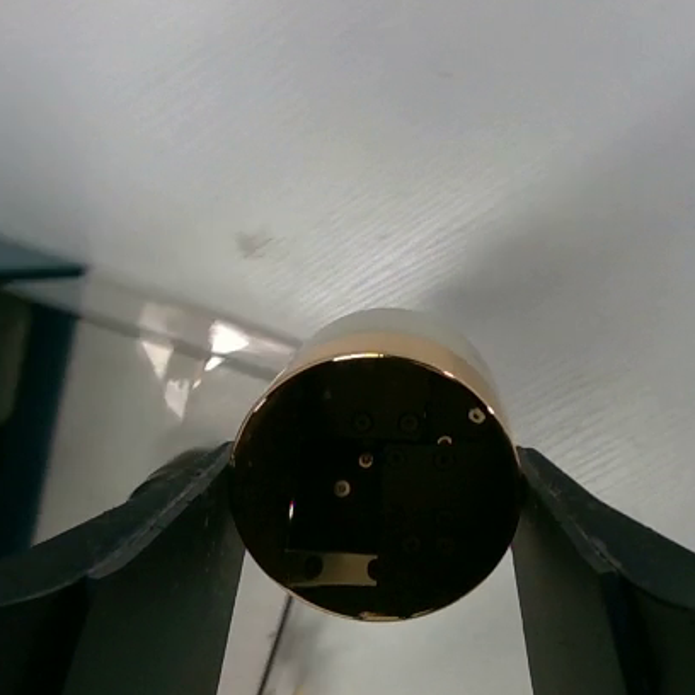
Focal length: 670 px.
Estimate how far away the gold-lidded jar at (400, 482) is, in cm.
12.9
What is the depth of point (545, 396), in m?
0.289
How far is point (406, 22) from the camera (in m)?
0.265
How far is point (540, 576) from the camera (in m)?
0.107
